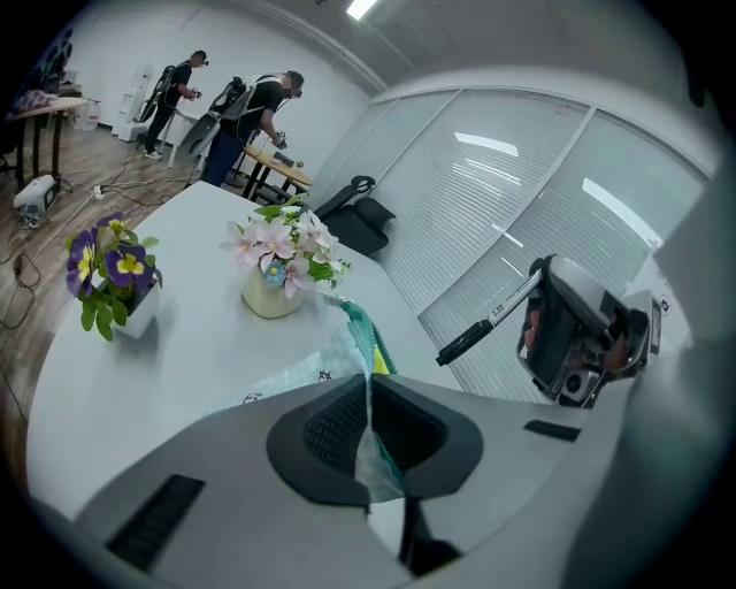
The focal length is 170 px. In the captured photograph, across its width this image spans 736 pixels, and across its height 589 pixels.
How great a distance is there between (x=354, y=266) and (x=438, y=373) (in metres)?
0.55

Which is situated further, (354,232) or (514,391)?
(354,232)

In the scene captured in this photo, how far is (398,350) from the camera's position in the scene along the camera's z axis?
0.50 m

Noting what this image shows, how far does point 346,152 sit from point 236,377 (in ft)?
9.27

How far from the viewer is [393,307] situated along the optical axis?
28.42 inches

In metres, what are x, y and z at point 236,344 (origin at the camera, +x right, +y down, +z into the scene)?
(-0.201, 0.083, 0.226)

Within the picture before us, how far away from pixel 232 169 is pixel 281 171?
68.75 inches

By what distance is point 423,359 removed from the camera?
1.825 ft

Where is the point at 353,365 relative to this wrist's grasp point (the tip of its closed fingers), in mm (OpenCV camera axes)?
(-17, 0, 9)

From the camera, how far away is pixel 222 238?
0.35 m

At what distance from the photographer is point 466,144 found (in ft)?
2.67

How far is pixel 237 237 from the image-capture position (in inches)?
7.63

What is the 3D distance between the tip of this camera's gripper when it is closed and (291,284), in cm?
21.7

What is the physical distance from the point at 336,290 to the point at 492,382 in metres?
0.67

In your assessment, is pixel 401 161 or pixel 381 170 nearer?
pixel 401 161

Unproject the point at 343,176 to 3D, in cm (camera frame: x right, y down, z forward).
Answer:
(-28.5, -140.8, 190.0)

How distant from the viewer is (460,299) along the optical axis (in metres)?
0.71

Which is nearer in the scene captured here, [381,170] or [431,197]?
[431,197]

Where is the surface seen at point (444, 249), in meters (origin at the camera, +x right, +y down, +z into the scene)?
(0.387, -0.209, 0.809)

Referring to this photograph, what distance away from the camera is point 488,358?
571 millimetres

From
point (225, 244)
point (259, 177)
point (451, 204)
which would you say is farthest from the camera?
point (259, 177)

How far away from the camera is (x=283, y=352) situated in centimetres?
27.3

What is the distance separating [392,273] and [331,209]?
66.7 centimetres

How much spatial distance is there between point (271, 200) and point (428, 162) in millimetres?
1060

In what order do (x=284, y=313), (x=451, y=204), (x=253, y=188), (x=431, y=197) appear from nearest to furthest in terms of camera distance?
1. (x=284, y=313)
2. (x=451, y=204)
3. (x=431, y=197)
4. (x=253, y=188)

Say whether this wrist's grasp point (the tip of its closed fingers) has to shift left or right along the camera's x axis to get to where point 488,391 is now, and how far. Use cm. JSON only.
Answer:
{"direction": "right", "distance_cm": 45.7}

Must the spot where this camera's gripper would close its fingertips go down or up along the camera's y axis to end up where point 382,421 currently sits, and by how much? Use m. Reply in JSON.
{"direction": "down", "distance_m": 0.025}
